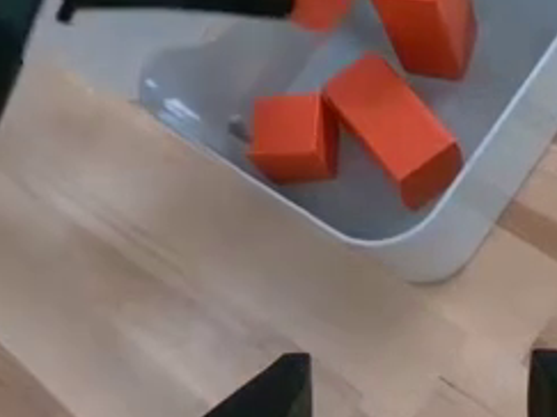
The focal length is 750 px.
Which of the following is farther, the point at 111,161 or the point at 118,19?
the point at 118,19

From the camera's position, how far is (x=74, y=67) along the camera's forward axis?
442 mm

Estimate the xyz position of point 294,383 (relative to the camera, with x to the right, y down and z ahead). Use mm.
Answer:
(2, 22, 92)

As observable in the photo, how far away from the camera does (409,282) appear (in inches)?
12.51

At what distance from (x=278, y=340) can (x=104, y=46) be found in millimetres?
209

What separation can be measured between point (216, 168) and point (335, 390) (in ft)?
0.43

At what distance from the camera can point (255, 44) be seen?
34.5 cm

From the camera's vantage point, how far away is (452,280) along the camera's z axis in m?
0.31

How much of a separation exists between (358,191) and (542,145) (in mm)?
86

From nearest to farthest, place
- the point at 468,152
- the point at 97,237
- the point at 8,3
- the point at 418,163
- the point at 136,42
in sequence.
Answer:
the point at 8,3 → the point at 418,163 → the point at 468,152 → the point at 97,237 → the point at 136,42

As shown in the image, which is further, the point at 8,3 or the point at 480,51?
the point at 480,51

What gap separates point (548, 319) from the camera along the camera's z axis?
28.9 centimetres

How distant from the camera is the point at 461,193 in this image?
24.8 cm

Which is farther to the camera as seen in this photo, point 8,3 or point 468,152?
point 468,152

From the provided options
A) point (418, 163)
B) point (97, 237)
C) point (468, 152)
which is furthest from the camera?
point (97, 237)

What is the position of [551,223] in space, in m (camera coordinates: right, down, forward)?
(0.115, 0.006, 0.303)

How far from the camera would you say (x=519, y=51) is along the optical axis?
13.19 inches

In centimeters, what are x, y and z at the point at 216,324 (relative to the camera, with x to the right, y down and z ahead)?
(-2.7, 5.4, 34.6)

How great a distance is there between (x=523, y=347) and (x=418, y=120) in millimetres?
102

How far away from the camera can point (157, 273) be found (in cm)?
36.8

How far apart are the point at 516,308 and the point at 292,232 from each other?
110mm

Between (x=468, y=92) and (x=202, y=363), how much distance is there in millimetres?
174

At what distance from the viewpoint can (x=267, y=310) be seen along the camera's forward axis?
1.112ft
